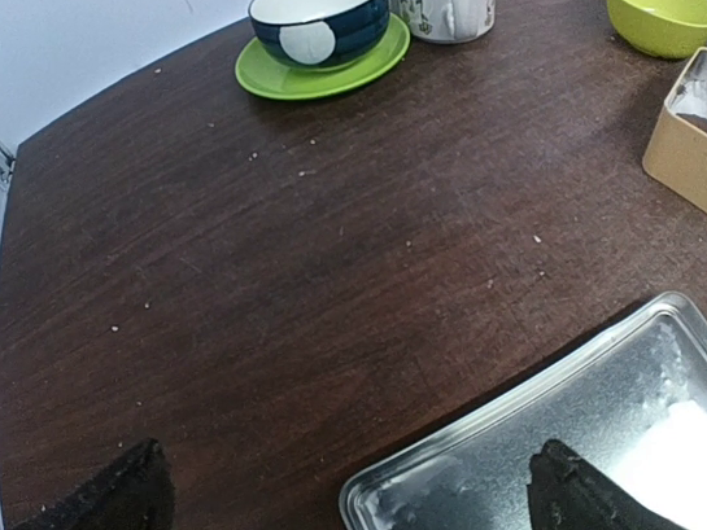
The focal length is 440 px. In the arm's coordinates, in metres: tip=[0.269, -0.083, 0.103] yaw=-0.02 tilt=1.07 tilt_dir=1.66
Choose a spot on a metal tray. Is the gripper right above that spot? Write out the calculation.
Metal tray: pixel (625, 439)
Going straight down, the gripper lands at: (391, 493)
Gap right in the picture ≈ 0.107 m
Gap up in the picture ≈ 0.009 m
Picture right, in the arm's axes = (cos(yaw), sin(yaw)) = (cos(-0.02), sin(-0.02)) = (1.000, -0.020)
Picture up, in the arm's axes = (-sin(yaw), cos(yaw)) = (0.020, 1.000)
Move = gap right * picture right + gap up * picture up = 0.107 * (1.000, -0.020) + 0.009 * (0.020, 1.000) = (0.107, 0.007) m
Target = tip + move = (0.269, -0.083) + (0.107, 0.007) = (0.376, -0.076) m
Length of the move = sqrt(0.107^2 + 0.007^2) = 0.107 m
Lined up (within 0.02 m)? 0.107 >= 0.02, so no
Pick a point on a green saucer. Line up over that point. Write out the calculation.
Green saucer: pixel (365, 71)
Going straight down, the gripper lands at: (391, 493)
Gap right in the picture ≈ -0.003 m
Gap up in the picture ≈ 0.289 m
Picture right, in the arm's axes = (cos(yaw), sin(yaw)) = (cos(-0.02), sin(-0.02)) = (1.000, -0.020)
Picture up, in the arm's axes = (-sin(yaw), cos(yaw)) = (0.020, 1.000)
Move = gap right * picture right + gap up * picture up = -0.003 * (1.000, -0.020) + 0.289 * (0.020, 1.000) = (0.003, 0.289) m
Target = tip + move = (0.269, -0.083) + (0.003, 0.289) = (0.272, 0.206) m
Length of the move = sqrt(0.003^2 + 0.289^2) = 0.289 m
Lined up already (within 0.02 m)? 0.289 >= 0.02, so no
